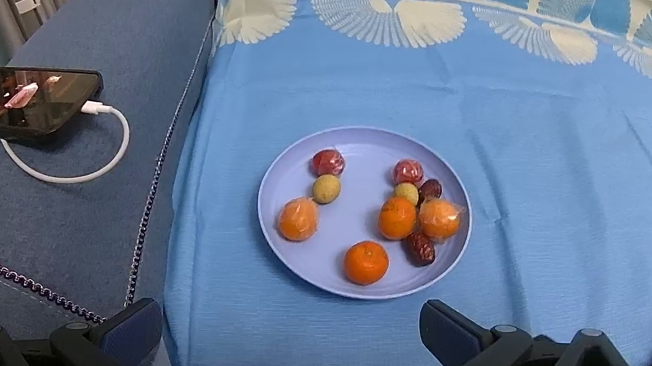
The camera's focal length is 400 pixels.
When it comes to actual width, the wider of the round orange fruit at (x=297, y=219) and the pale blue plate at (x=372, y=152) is the pale blue plate.
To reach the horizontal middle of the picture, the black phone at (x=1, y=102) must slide right.
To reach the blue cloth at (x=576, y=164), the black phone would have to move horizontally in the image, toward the right.
